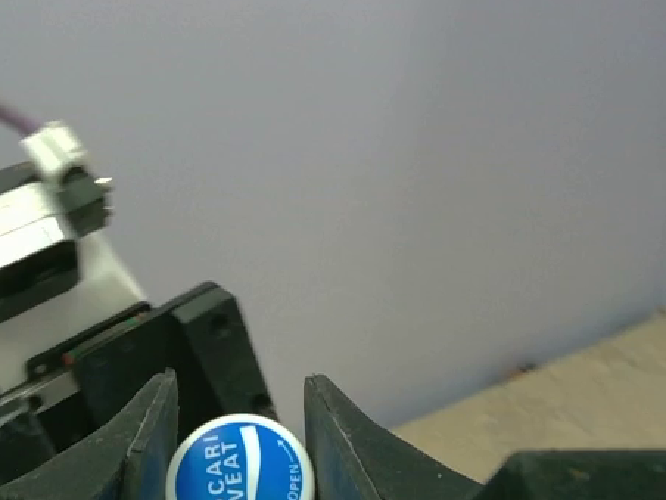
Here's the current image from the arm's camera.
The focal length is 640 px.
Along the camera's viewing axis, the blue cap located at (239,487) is 10.7 centimetres out.
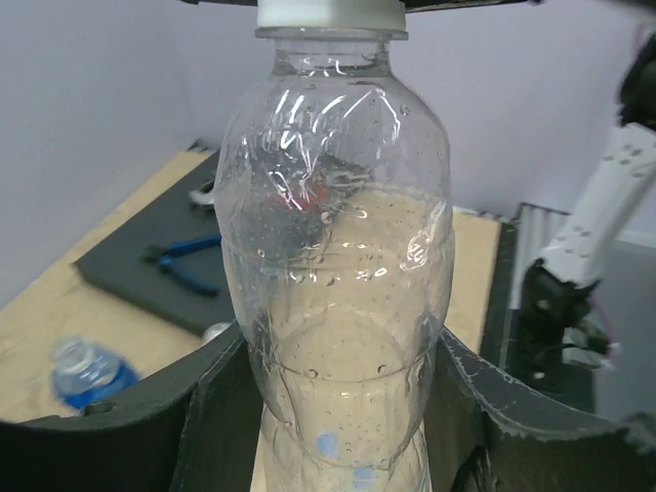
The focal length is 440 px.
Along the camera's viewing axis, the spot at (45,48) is 67.7 centimetres out.
